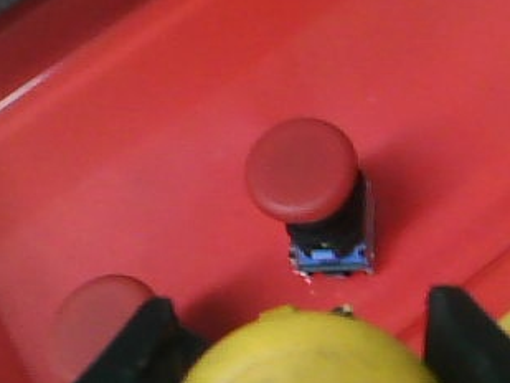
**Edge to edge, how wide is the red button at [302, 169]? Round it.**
Edge to edge, the red button at [302, 169] spans 4cm.

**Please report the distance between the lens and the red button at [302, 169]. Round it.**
Along the camera's viewing axis, the red button at [302, 169] is 27cm out.

